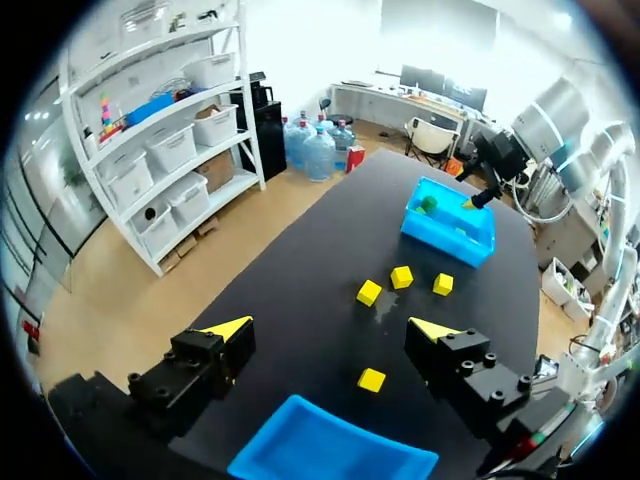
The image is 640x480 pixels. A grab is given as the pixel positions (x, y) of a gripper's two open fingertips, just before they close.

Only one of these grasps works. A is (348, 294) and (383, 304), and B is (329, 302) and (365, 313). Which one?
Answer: A

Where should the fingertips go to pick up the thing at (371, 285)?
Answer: [[356, 288], [380, 302]]

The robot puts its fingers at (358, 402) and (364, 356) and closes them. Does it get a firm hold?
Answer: Yes

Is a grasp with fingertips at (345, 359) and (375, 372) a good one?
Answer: No

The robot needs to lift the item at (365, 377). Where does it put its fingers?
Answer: [[353, 374], [384, 386]]

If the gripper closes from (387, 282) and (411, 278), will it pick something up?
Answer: Yes

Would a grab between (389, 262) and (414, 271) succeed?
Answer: No

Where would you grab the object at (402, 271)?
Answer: [[381, 278], [417, 280]]

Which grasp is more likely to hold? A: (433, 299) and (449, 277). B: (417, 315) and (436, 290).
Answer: A

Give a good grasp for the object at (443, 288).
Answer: [[427, 281], [452, 295]]

